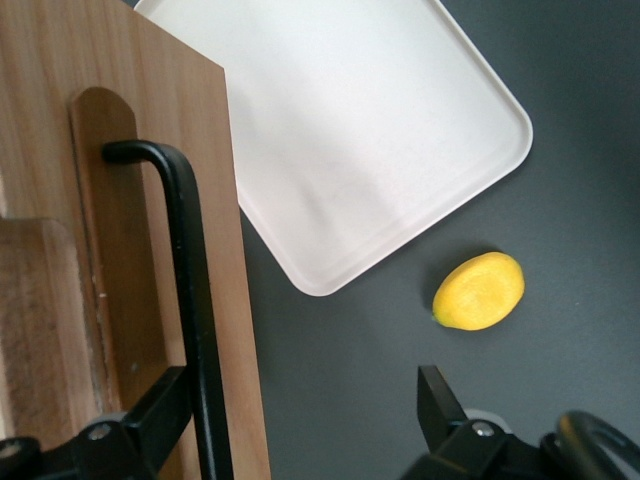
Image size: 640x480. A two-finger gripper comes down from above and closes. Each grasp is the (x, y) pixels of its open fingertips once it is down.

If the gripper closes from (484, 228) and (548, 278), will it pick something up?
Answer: No

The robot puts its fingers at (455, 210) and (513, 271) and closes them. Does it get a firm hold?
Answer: No

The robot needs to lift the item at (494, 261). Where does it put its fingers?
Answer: [[446, 260], [503, 321]]

